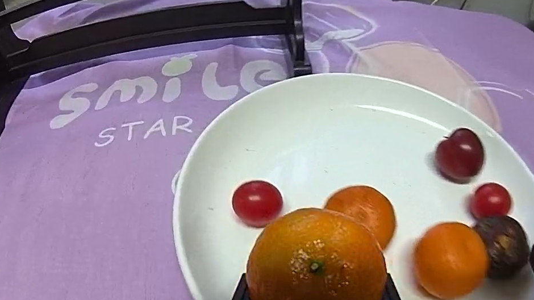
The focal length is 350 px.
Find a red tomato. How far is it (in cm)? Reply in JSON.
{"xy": [255, 199], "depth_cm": 20.3}
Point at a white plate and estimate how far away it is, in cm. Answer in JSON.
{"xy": [312, 135], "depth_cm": 26.7}
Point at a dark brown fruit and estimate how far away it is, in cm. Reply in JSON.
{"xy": [504, 237], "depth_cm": 19.8}
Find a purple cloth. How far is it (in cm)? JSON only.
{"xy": [30, 255], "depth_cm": 18.3}
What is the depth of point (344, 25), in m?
0.386
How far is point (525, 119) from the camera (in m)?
0.317
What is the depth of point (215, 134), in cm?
23.0
